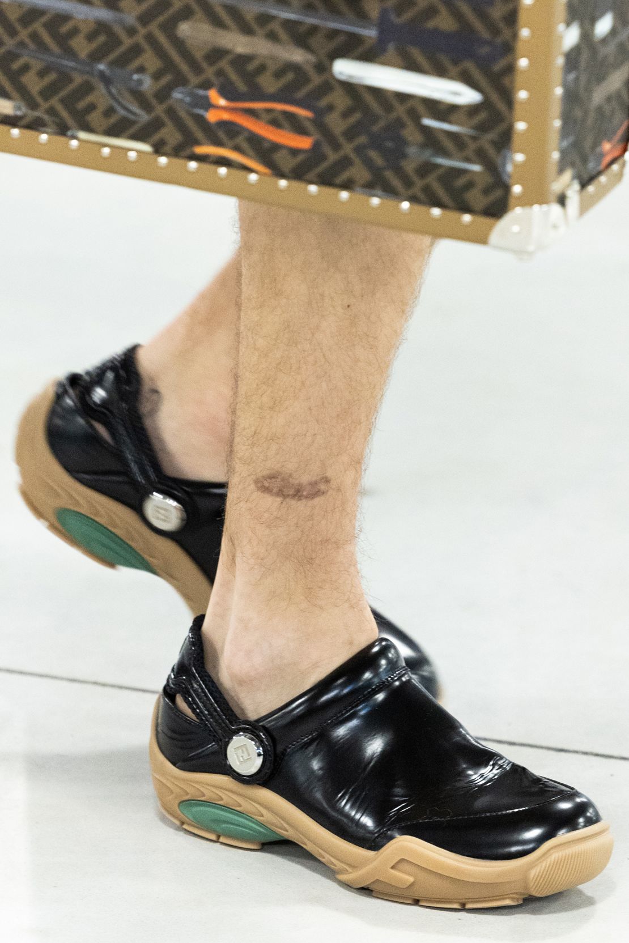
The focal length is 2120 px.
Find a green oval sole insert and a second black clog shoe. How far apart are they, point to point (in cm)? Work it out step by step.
Green oval sole insert: pixel (226, 822), depth ≈ 131.3 cm
Second black clog shoe: pixel (369, 786), depth ≈ 126.8 cm
Gap in the image plane ≈ 9.2 cm
Depth gap = 131.3 − 126.8 = 4.5 cm
Total distance = √(gap in the image plane² + depth gap²) = √(9.2² + 4.5²) = 10.2 cm
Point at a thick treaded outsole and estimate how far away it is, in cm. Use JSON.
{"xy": [398, 856], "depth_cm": 123.6}
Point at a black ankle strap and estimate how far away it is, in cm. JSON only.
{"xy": [134, 440], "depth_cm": 146.6}
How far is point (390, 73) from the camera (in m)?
1.10
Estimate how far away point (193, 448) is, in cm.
146.2
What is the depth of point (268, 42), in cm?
112.6
